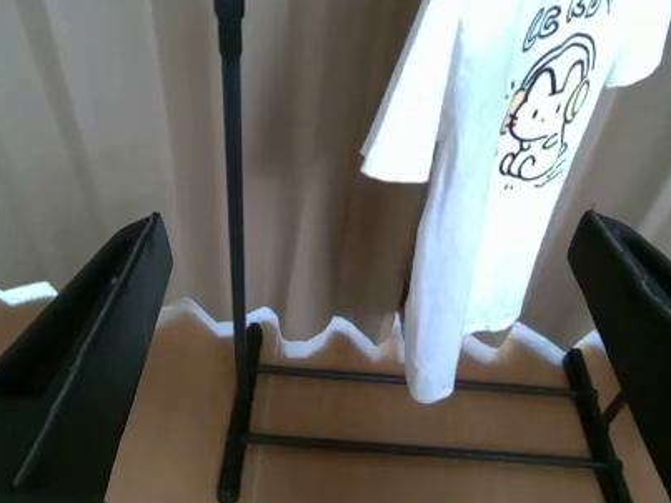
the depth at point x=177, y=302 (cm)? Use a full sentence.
The depth of point x=177, y=302 is 127.0 centimeters.
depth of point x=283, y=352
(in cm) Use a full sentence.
Point x=283, y=352 appears at a camera distance of 123.9 centimeters.
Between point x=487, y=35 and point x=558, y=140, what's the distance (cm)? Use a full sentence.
distance from point x=487, y=35 to point x=558, y=140 is roughly 29.7 centimeters
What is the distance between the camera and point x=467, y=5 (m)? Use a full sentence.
Measured from the camera, point x=467, y=5 is 0.412 meters away.
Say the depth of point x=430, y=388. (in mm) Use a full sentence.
The z-distance from the camera to point x=430, y=388 is 789 millimeters.
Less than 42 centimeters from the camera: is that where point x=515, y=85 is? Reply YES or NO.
NO.
